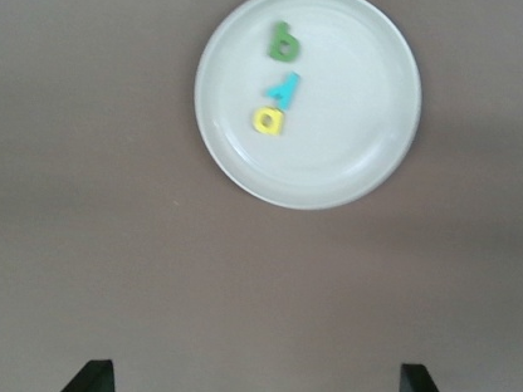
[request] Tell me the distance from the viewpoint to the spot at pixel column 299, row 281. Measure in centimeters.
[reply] Approx. 52.1 centimeters
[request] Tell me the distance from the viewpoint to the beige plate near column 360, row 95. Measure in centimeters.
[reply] Approx. 44.3 centimeters
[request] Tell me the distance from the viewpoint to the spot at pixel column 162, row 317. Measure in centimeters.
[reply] Approx. 55.1 centimeters
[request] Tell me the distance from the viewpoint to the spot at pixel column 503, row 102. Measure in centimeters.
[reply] Approx. 43.9 centimeters
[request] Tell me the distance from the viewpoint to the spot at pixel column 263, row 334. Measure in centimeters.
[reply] Approx. 54.8 centimeters
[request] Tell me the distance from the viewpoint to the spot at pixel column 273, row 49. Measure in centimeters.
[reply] Approx. 42.9 centimeters
